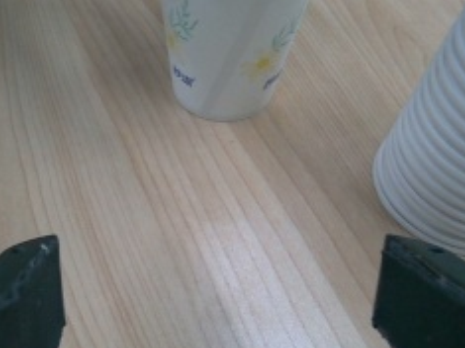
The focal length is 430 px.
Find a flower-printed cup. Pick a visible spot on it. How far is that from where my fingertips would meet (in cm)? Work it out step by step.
Where the fingertips would meet: at (215, 260), depth: about 11.2 cm
Flower-printed cup: at (234, 52), depth: about 17.5 cm
Ahead = object depth - fingertip depth = 17.5 - 11.2 = 6.3 cm
Right of the fingertips: about 1.3 cm
Down from the fingertips: about -8.1 cm
Distance = sqrt(ahead^2 + right^2 + down^2) = sqrt(6.3^2 + 1.3^2 + (-8.1)^2) = 10.3 cm
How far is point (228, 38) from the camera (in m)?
0.17
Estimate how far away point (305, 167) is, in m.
0.20
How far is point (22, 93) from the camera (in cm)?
22.6
